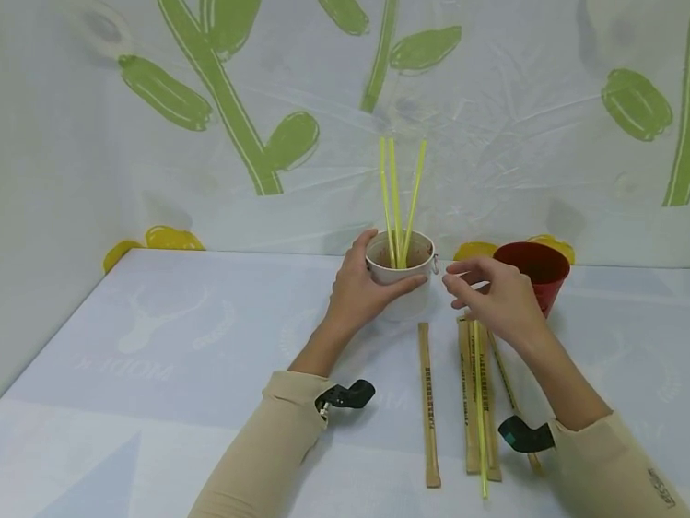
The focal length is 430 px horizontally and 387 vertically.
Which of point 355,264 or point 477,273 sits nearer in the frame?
point 477,273

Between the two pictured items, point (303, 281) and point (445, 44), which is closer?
point (445, 44)

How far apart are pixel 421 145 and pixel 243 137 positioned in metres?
0.25

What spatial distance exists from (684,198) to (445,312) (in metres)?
0.41

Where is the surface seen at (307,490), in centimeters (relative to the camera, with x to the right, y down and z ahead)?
(-3.8, 26.3, 43.6)

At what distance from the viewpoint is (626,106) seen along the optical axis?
528 millimetres

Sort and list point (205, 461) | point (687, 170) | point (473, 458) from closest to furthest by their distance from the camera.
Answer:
1. point (473, 458)
2. point (205, 461)
3. point (687, 170)

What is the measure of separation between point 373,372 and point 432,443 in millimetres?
127

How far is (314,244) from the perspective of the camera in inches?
29.03

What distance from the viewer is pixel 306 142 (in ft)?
2.06

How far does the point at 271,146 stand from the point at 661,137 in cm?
53.7

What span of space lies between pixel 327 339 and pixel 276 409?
0.10m

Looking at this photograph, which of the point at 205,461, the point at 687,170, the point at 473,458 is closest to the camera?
the point at 473,458

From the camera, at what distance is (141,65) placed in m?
0.61

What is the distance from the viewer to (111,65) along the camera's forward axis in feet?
2.00

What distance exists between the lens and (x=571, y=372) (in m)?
0.37

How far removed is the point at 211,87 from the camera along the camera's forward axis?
1.977ft

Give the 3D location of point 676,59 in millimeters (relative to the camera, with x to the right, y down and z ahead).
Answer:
(401, -271, 488)

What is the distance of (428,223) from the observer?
67.6 centimetres

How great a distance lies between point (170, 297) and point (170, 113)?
0.940ft

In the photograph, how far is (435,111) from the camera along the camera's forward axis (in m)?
0.57

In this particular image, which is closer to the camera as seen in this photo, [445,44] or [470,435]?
[470,435]

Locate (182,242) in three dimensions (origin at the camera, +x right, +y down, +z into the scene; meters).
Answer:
(-0.266, -0.028, 0.775)
